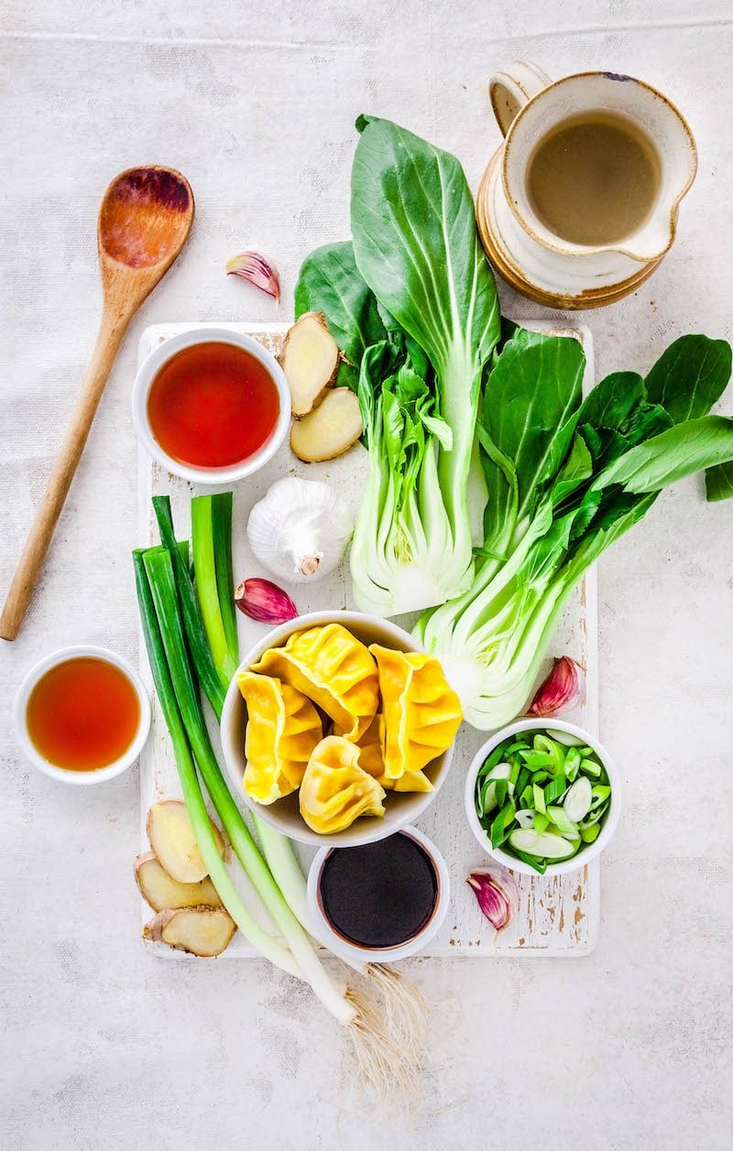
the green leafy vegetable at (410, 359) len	28 cm
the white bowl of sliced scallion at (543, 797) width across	9 cm
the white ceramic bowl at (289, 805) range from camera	65 cm
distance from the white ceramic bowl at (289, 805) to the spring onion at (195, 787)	14 cm
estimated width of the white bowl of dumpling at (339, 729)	11 cm
